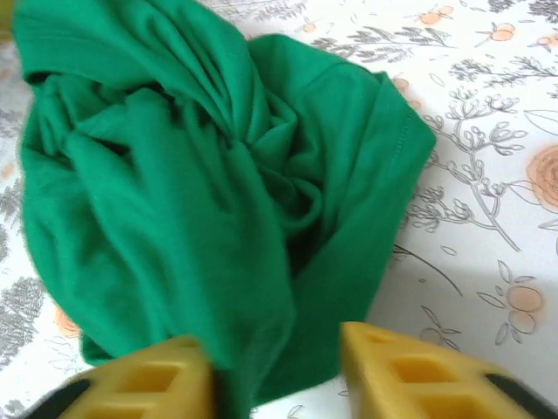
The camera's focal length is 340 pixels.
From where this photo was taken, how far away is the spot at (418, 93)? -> The spot at (418, 93) sits about 208 millimeters away.
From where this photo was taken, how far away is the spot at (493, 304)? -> The spot at (493, 304) sits about 147 millimeters away.
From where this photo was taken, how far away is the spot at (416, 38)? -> The spot at (416, 38) sits about 228 millimeters away.
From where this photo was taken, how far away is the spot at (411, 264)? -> The spot at (411, 264) sits about 166 millimeters away.
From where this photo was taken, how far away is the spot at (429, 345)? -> The spot at (429, 345) sits about 76 millimeters away.
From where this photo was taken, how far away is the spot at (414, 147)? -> The spot at (414, 147) sits about 158 millimeters away.
